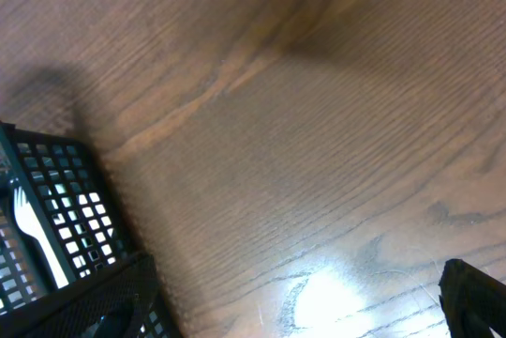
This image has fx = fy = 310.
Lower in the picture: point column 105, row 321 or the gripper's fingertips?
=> Point column 105, row 321.
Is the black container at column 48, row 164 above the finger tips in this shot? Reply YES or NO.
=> YES.
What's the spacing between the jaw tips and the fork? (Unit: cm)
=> 34.3
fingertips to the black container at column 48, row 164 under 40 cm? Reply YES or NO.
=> YES.
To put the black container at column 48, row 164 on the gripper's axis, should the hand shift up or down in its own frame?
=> down
